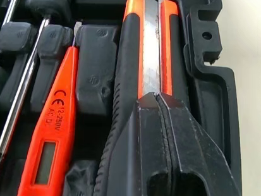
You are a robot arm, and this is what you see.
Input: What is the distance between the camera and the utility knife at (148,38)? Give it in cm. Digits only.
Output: 12.1
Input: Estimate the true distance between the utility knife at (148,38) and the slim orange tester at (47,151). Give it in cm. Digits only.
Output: 6.9
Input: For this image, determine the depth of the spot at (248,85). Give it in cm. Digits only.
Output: 13.7
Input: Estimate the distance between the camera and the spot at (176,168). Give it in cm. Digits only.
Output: 5.9
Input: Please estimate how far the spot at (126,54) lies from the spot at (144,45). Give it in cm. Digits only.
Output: 1.0
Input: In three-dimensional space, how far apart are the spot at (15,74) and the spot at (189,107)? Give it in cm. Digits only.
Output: 8.8
